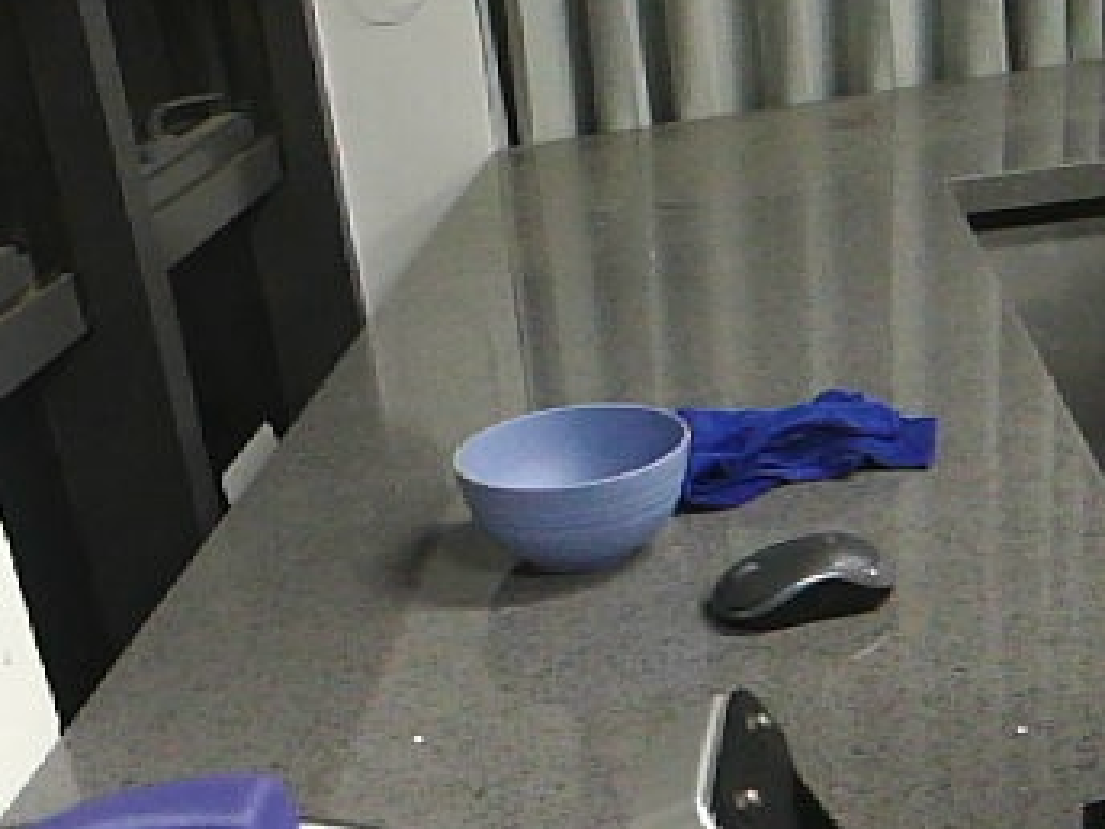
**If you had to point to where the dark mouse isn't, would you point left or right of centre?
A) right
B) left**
B

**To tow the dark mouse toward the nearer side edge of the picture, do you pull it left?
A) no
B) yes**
A

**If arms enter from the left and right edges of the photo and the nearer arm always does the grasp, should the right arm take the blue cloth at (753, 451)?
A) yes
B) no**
A

